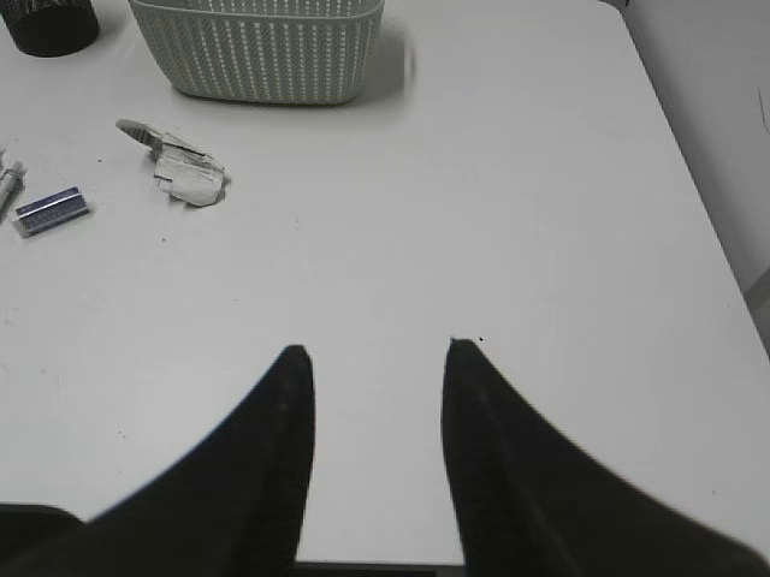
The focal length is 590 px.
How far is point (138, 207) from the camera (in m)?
0.43
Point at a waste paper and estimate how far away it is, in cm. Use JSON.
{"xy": [181, 166], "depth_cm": 45.4}
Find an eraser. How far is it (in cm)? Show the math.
Pixel: (48, 210)
Edges: (44, 197), (56, 225)
Span in the image = √((56 − 44)² + (225 − 197)²) = 30 px
Actual span ≈ 2.0 cm
Distance from the camera = focal length × actual span / span in the image = 590 × 2.0 / 30 = 39.3 cm
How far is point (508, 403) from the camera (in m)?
0.09
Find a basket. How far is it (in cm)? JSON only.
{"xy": [259, 48], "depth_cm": 45.7}
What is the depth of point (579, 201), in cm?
45.6
